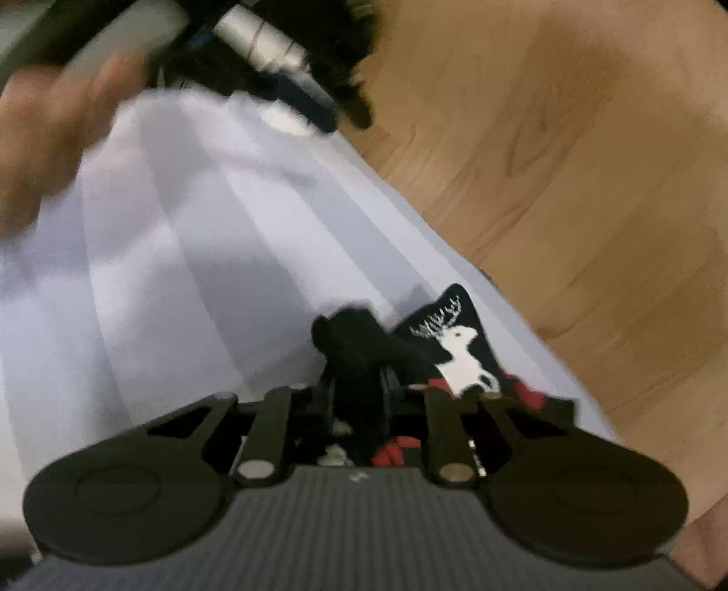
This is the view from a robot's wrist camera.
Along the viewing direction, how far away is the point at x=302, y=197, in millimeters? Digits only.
276
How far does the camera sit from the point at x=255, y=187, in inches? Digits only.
10.1
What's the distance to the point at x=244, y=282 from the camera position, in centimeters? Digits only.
18.5
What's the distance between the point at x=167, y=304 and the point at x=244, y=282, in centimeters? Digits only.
4.7
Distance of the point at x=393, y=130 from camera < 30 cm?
no
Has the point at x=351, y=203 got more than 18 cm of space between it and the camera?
yes
